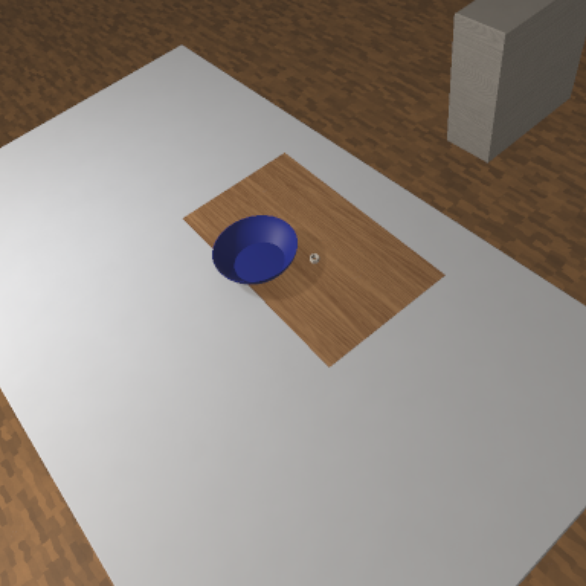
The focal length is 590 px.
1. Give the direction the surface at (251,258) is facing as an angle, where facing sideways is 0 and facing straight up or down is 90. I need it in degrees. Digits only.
90
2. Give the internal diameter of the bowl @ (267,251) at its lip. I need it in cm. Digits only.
15.6
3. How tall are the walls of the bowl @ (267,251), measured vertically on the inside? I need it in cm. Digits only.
4.2
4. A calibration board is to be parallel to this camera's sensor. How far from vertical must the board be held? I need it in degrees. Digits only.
53
